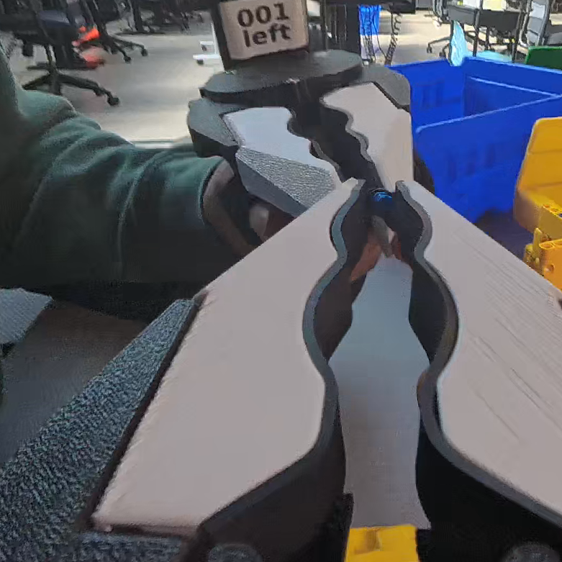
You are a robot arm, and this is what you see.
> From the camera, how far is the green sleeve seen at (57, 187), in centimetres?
roughly 37.7 centimetres
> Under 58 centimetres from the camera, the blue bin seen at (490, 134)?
yes
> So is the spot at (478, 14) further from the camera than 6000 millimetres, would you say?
no
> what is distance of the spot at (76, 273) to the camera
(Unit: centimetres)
roughly 40.2 centimetres
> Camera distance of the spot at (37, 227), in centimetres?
roughly 38.4 centimetres
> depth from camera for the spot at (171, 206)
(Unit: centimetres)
roughly 35.3 centimetres
